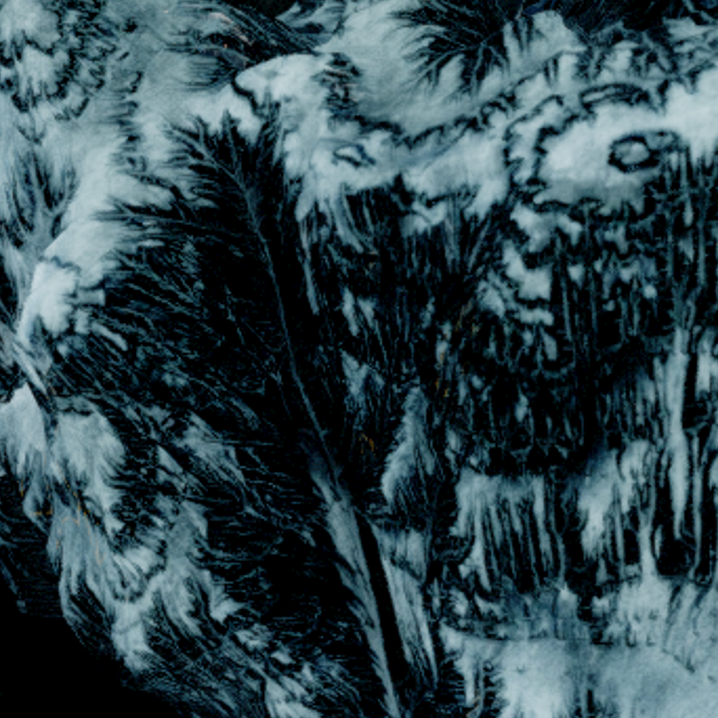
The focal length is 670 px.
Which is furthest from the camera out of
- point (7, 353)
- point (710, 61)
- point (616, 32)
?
point (7, 353)

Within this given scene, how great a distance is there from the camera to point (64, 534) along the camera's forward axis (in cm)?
103

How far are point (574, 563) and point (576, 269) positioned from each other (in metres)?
0.42

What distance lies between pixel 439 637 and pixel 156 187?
780 millimetres

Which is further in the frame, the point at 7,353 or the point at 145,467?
the point at 7,353

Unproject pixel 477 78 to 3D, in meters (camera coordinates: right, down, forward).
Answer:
(0.15, -0.36, 0.90)

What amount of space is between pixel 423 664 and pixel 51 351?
0.75m

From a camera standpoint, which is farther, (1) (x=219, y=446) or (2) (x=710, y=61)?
(1) (x=219, y=446)

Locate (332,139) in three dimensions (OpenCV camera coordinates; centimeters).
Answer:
(-3, -25, 79)

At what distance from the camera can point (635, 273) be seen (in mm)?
619

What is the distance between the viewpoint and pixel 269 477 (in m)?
0.99

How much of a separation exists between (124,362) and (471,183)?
1.58ft

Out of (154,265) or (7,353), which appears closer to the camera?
(154,265)

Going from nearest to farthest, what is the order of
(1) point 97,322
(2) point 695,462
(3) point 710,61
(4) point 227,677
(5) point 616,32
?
(3) point 710,61 < (2) point 695,462 < (1) point 97,322 < (5) point 616,32 < (4) point 227,677

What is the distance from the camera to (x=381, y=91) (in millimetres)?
878

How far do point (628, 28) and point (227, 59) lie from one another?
532 millimetres

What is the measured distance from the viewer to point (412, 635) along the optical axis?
1058 millimetres

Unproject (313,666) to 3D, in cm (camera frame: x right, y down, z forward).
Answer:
(-8, 52, 109)

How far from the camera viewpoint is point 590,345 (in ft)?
2.23

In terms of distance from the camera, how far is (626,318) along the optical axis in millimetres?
648

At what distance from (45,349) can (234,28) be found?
0.52m

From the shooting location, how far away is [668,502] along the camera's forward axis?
0.77 metres

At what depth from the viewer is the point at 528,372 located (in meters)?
0.71
